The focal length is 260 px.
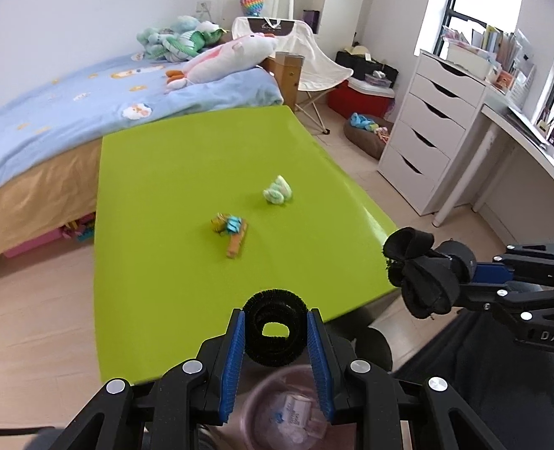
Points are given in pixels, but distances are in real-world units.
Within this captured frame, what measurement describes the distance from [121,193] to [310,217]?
0.32 metres

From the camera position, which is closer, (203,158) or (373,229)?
(373,229)

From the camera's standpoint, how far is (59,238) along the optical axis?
0.73 m

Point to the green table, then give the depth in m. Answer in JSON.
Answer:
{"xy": [172, 189], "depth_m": 0.393}

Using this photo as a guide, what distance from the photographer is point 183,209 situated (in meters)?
0.36

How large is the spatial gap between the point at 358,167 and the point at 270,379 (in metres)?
1.12

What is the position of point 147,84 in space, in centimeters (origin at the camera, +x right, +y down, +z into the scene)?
(-46.9, -53.2, 76.5)

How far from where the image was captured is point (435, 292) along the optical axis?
0.12 m

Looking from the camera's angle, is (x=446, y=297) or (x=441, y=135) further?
(x=441, y=135)

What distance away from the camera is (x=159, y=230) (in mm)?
332

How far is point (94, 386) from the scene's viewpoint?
1.442 ft

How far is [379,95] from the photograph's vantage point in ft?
4.93

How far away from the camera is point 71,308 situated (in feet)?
1.87

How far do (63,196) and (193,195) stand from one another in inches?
20.33

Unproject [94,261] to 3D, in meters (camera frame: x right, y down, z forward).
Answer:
(-0.256, 0.043, 0.295)

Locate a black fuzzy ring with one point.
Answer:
[275,334]

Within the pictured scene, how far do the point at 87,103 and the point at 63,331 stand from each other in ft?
2.47

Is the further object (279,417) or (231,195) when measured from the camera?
(279,417)

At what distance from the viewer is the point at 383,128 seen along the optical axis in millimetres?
1430
